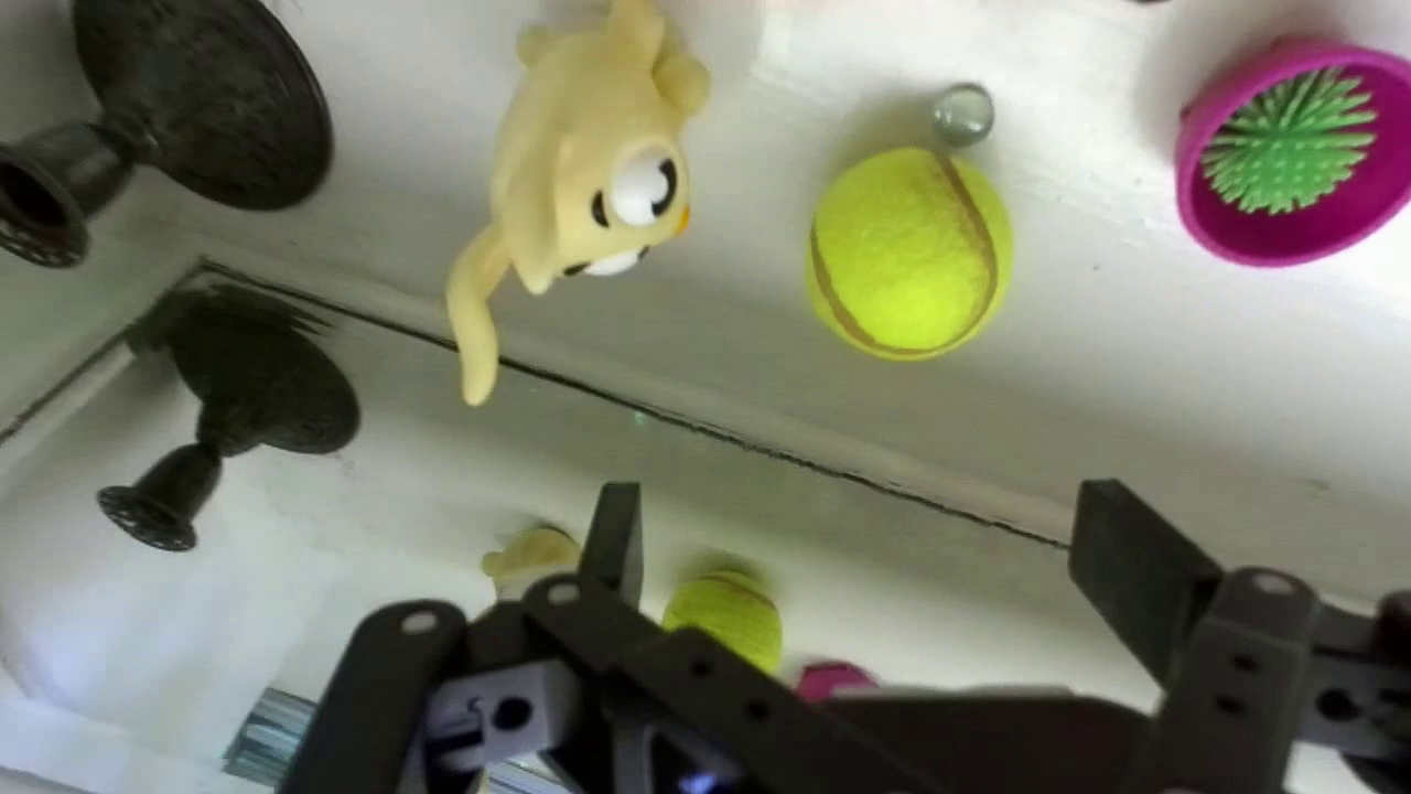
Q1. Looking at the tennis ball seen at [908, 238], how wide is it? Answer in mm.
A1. Roughly 57 millimeters.

